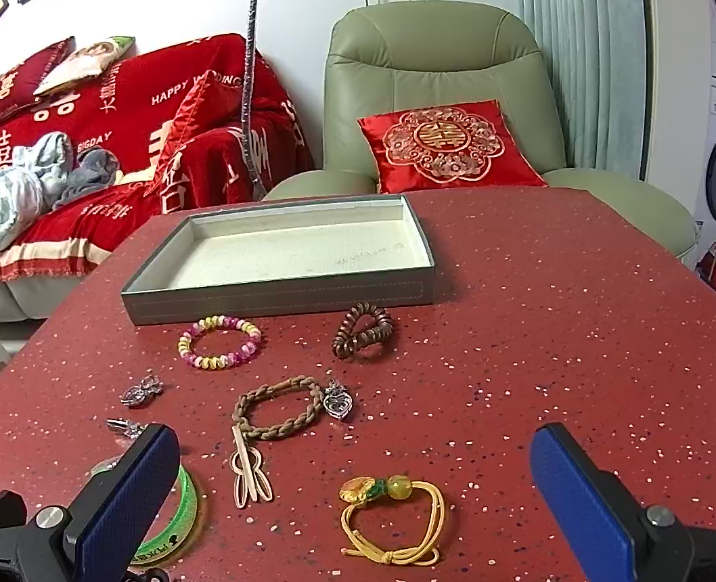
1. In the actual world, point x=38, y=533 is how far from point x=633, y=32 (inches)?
Somewhere around 53.8 inches.
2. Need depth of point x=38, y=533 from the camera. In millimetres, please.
Estimated at 52 millimetres.
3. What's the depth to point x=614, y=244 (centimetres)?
Depth: 44.4 centimetres.
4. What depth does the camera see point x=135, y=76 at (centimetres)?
The camera is 137.6 centimetres from point x=135, y=76.
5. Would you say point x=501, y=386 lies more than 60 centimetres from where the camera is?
nope
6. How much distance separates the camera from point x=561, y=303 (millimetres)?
It's about 346 millimetres away.
